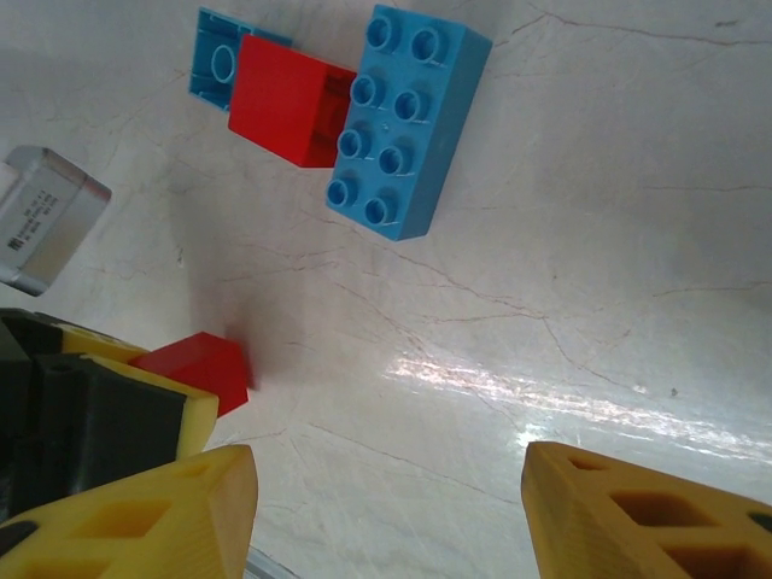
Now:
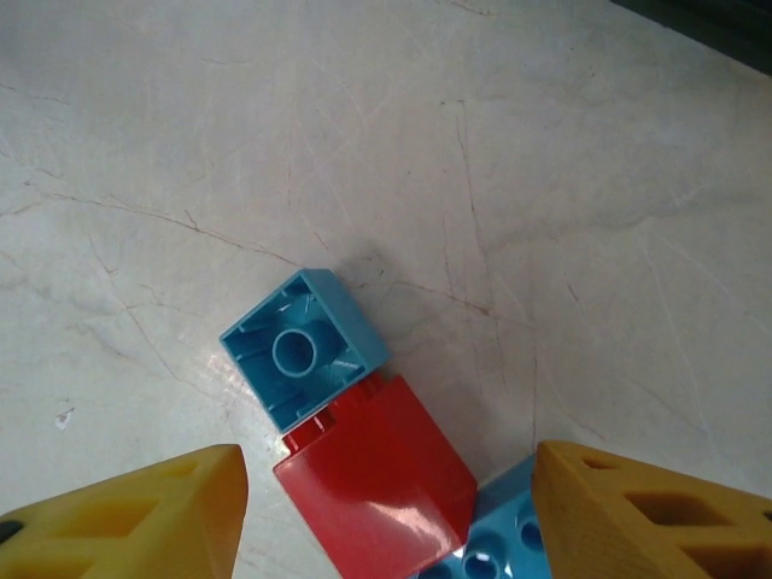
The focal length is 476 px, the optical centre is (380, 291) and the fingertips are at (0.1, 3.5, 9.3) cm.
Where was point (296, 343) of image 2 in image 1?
[225, 57]
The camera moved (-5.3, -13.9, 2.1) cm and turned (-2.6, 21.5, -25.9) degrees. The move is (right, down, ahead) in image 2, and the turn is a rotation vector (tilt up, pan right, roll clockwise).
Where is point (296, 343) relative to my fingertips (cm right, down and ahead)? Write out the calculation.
Same point in image 1: (225, 57)
Lens distortion: small
With the camera's turn undone = (225, 57) rotated by (2.6, -21.5, 25.9) degrees = (150, -112)
Parallax in y = -112 - 343 = -455 px
Pixels from centre = -112 - 291 = -403 px
Depth = (focal length * move down - pixels from centre * move ahead) / parallax = (476 * (-13.9) - (-403) * 2.1) / (-455) = (-6616.4 - (-846.3)) / (-455) = -5770.1 / (-455) = 12.7 cm
Right of the camera = (x - centre x) * depth / focal length = (296 - 380) * 12.7 / 476 = -2.2 cm
Down from the camera = (y - centre y) * depth / focal length = (343 - 291) * 12.7 / 476 = 1.4 cm
Offset = (right, down, depth) - fingertips = (-2.2, 1.4, 12.7) - (0.1, 3.5, 9.3) = (-2.3, -2.1, 3.4) cm
Would closing now pinch that exact spot? no
